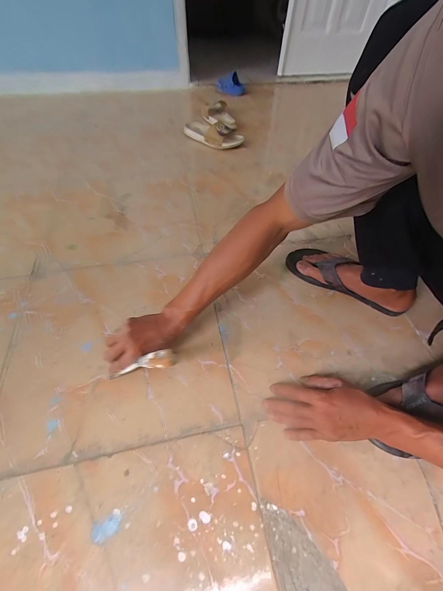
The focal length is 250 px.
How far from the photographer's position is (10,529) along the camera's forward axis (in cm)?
33.5

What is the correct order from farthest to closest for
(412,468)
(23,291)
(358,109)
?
(23,291)
(412,468)
(358,109)

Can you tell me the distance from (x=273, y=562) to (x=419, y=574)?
0.189 metres

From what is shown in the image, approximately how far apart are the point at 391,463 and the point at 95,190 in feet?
3.196

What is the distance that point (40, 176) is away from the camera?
0.823m

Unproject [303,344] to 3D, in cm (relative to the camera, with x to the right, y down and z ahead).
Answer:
(16.6, 9.9, 50.7)

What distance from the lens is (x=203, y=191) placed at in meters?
0.800

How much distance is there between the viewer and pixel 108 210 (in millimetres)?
725

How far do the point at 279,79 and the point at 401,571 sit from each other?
188.5 cm

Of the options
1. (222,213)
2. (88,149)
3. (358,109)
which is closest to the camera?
(358,109)

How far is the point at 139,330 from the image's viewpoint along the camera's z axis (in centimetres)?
42.0

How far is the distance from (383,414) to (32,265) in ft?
2.527

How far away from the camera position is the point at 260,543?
336mm

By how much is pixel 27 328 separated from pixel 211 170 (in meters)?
0.725

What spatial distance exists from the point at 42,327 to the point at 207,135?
0.841 m

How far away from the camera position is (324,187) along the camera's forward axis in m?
0.289

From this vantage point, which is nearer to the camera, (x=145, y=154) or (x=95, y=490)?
(x=95, y=490)

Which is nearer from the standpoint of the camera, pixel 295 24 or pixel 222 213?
pixel 222 213

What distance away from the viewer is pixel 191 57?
1467 mm

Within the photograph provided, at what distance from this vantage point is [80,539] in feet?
1.088

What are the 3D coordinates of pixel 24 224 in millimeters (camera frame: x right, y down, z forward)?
(-551, -198, 699)

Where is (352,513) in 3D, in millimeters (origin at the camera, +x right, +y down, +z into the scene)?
(186, 311, 357)

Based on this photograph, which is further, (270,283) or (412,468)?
(270,283)
